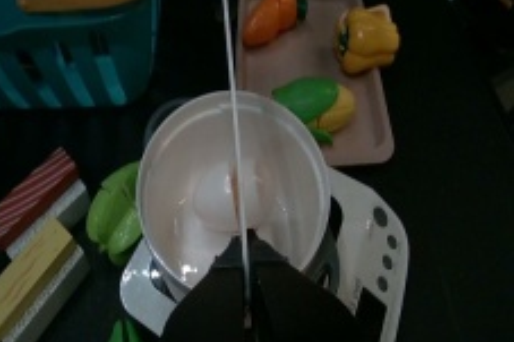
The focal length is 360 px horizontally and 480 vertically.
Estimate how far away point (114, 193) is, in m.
0.27
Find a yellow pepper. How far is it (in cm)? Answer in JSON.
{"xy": [365, 37], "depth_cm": 34.3}
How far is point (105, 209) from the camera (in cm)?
27.1
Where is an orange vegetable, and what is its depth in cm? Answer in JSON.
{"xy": [270, 14], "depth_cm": 37.3}
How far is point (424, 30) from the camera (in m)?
0.41
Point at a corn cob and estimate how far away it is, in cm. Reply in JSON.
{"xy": [324, 112], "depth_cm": 31.6}
